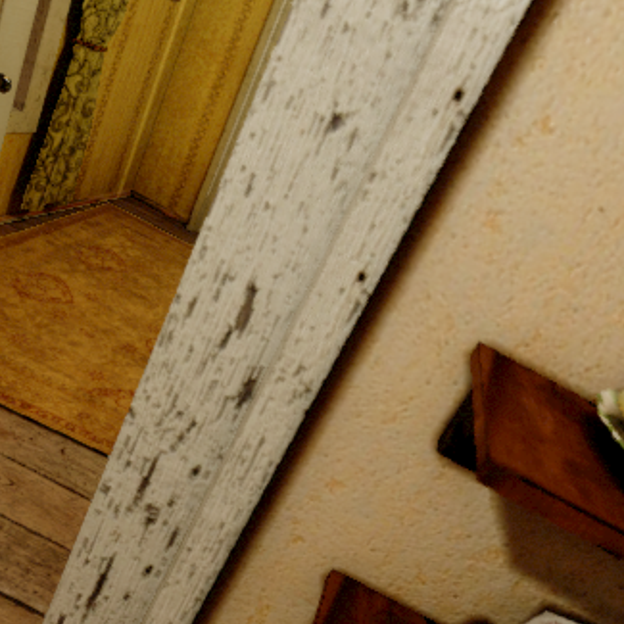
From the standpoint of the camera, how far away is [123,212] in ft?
16.3

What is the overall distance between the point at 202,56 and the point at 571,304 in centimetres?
479

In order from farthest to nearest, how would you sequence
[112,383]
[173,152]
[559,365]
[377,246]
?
[173,152] → [112,383] → [559,365] → [377,246]

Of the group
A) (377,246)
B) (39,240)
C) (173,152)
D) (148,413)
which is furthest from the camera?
(173,152)

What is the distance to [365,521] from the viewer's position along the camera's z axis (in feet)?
2.66

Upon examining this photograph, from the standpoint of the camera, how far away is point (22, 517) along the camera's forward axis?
2.11 meters

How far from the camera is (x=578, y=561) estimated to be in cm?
76

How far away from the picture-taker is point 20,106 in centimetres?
360

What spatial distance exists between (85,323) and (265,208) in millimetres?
2839

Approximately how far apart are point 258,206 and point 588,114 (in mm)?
362

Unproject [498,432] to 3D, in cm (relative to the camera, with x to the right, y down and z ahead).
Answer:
(16, 10, 50)

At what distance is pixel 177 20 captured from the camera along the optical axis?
4.70 meters

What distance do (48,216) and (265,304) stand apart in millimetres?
4004

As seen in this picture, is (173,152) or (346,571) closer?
(346,571)

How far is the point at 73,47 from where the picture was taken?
364 centimetres

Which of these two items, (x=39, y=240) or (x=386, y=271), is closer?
(x=386, y=271)

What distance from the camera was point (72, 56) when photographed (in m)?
3.78

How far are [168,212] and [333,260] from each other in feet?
16.1

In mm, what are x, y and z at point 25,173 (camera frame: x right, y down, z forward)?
(-1699, -811, 3906)

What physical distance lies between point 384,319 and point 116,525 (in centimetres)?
51

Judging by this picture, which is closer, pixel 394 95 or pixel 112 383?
pixel 394 95

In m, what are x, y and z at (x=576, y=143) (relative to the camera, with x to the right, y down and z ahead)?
(0.27, -0.17, 0.63)

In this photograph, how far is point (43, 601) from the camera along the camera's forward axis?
6.13ft
